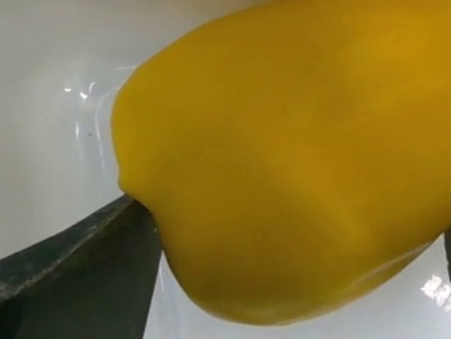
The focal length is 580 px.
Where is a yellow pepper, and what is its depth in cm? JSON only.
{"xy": [330, 120], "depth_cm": 12.3}
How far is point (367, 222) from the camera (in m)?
0.120
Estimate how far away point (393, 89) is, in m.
0.126
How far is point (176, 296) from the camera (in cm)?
20.0
